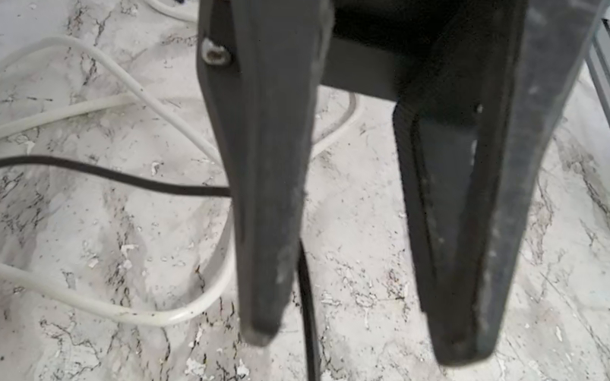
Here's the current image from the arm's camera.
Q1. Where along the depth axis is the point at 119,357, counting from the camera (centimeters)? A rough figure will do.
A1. roughly 27 cm

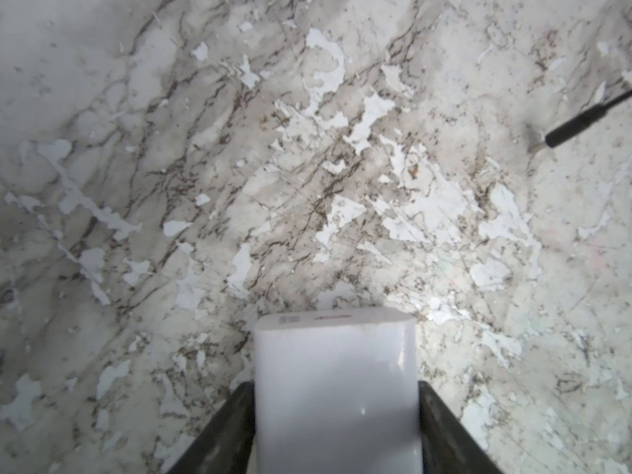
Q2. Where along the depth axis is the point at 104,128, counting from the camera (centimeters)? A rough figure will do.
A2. roughly 10 cm

